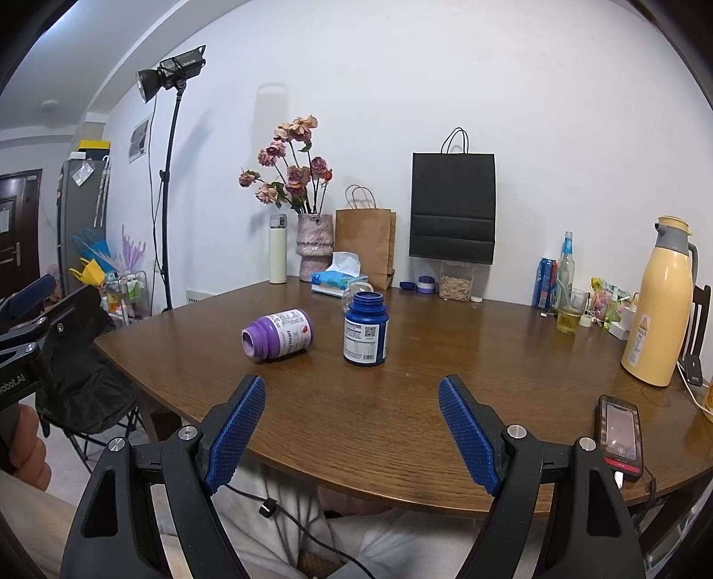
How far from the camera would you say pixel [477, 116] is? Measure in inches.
Pixel [477, 116] sits about 27.5 in away.
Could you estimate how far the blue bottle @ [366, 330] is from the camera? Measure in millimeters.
Maybe 369 mm.
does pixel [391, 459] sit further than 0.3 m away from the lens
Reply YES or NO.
NO
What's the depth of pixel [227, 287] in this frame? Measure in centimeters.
126.5 cm, roughly.
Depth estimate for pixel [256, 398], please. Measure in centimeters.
About 9.9 cm from the camera.
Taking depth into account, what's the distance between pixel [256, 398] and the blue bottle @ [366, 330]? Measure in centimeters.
That's roughly 27.5 cm.
